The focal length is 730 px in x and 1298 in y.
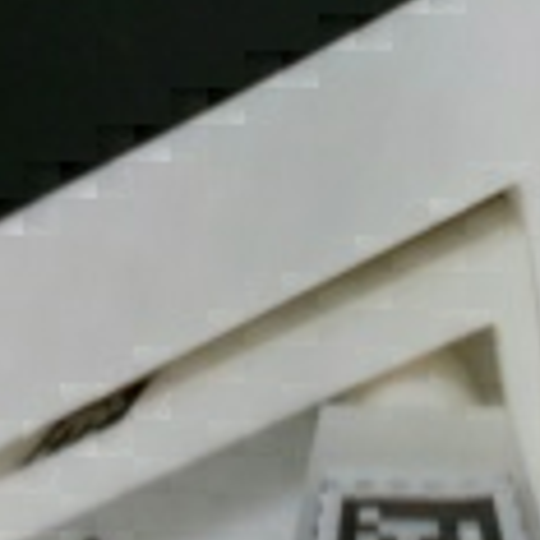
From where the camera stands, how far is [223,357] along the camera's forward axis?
12.4 centimetres

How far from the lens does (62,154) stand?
6.05 inches

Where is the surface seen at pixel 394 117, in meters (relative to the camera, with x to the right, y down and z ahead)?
(0.020, -0.014, 0.114)

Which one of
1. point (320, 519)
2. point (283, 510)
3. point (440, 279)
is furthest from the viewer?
point (283, 510)

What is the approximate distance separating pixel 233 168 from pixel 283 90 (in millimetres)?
11

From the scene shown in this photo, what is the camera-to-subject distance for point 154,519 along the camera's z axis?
0.504ft

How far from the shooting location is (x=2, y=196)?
0.16 metres

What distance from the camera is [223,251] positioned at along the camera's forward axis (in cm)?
12.1

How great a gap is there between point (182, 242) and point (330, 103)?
27 mm

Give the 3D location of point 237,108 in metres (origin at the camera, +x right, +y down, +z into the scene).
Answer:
(-0.005, -0.015, 0.119)

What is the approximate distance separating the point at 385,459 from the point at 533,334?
28 millimetres

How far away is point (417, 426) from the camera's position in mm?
112

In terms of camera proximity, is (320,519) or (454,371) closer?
(320,519)

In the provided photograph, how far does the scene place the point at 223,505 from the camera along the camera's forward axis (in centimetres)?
15.1

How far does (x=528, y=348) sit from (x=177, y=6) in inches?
3.04

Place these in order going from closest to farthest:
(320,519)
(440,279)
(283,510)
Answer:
(320,519)
(440,279)
(283,510)

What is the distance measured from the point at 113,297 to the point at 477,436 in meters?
0.06

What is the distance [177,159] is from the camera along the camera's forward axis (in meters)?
0.12

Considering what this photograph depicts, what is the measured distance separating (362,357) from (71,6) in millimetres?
73

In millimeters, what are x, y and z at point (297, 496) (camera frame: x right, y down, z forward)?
(6, 26, 148)

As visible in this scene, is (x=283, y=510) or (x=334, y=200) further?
(x=283, y=510)

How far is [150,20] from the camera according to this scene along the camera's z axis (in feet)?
0.48

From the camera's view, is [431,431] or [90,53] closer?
[431,431]
